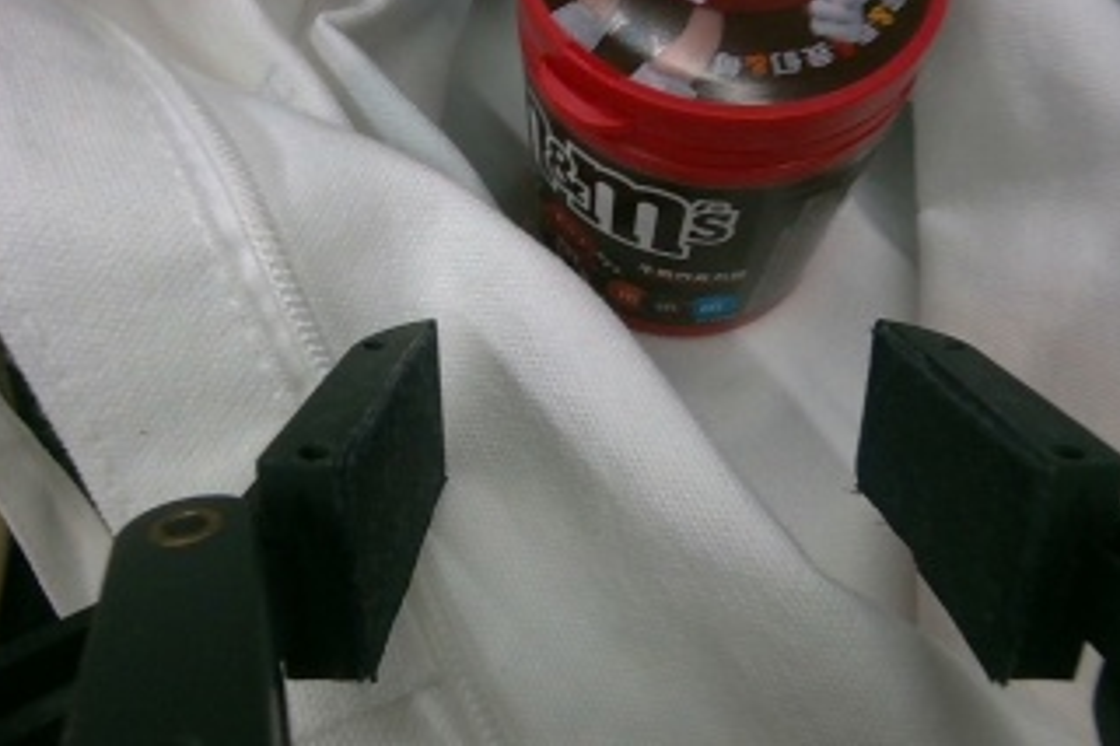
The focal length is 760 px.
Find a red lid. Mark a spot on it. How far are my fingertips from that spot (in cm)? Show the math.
Where the fingertips would meet: pixel (650, 369), depth ≈ 11.2 cm
Red lid: pixel (729, 22), depth ≈ 10.3 cm
Ahead = object depth − fingertip depth = 10.3 − 11.2 = -0.9 cm
Right of the fingertips ≈ 1.0 cm
Down from the fingertips ≈ -4.7 cm
Straight-line distance = √(ahead² + right² + down²) = √((-0.9)² + 1.0² + (-4.7)²) = 4.9 cm
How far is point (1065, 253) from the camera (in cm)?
12.9
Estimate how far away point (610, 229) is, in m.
0.134
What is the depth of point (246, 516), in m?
0.063
